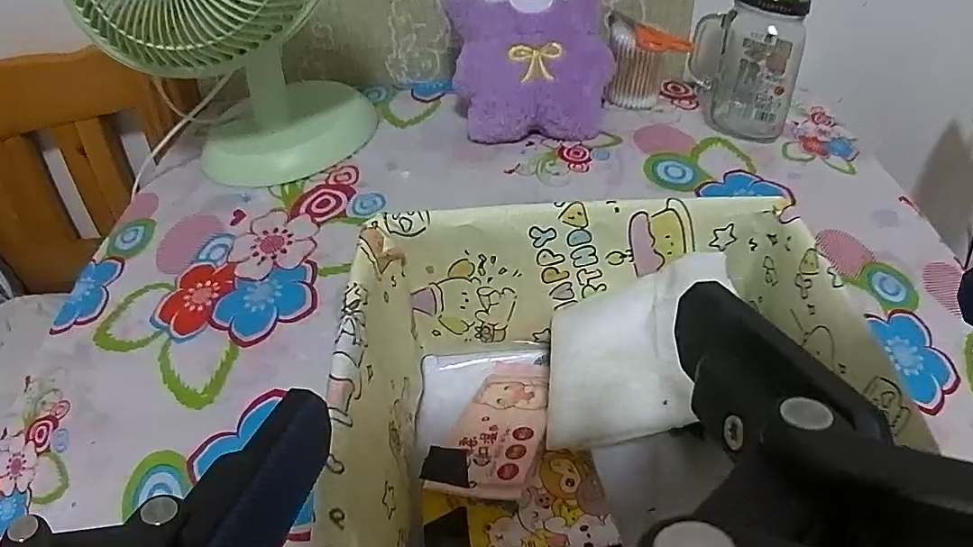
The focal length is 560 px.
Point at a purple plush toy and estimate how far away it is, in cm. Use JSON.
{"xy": [528, 30], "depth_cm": 43.1}
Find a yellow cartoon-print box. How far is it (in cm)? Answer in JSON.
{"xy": [380, 377], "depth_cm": 19.4}
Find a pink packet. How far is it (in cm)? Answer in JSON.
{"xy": [506, 435], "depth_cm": 21.6}
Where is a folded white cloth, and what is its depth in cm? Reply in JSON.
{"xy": [614, 359], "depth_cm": 22.0}
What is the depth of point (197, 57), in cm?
31.8
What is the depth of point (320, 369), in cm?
28.2
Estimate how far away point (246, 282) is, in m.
0.331
